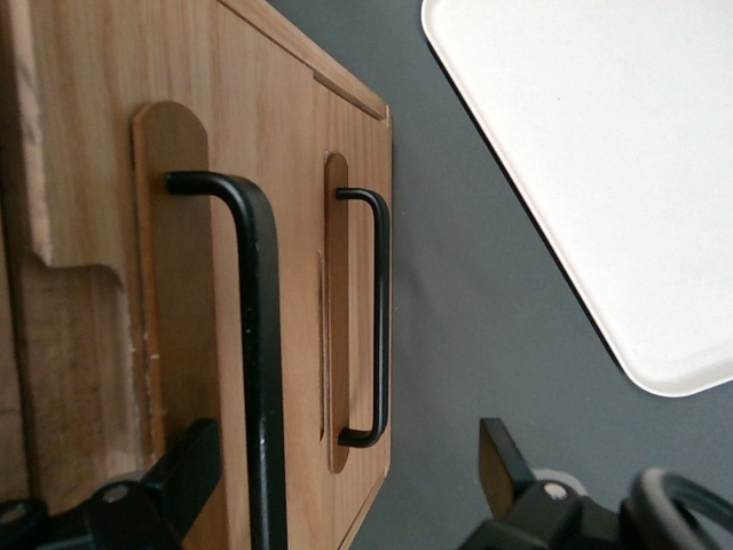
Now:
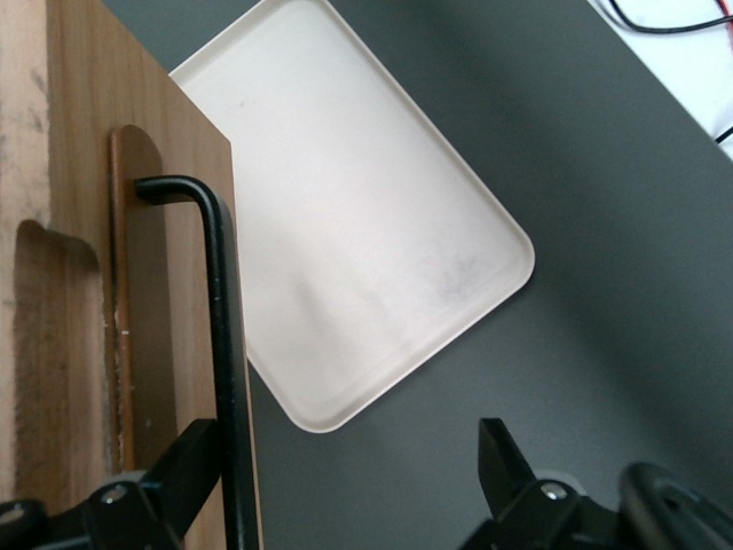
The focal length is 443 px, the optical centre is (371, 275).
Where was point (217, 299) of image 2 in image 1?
moved
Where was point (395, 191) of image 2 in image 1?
out of view
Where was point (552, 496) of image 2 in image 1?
on the gripper
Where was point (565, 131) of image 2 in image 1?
out of view
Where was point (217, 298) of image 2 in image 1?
moved
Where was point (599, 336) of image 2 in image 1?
out of view
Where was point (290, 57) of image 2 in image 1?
out of view
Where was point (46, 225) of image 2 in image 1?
moved
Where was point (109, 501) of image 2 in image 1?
on the gripper
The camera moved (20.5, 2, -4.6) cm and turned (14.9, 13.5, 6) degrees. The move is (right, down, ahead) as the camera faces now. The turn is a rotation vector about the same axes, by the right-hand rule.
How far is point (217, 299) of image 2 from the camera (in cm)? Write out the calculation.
Same point in image 1: it moved, so can't triangulate
Depth ≈ 14.8 cm
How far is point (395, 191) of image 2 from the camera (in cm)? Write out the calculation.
Same point in image 1: out of view, so can't triangulate
Depth ≈ 42.9 cm
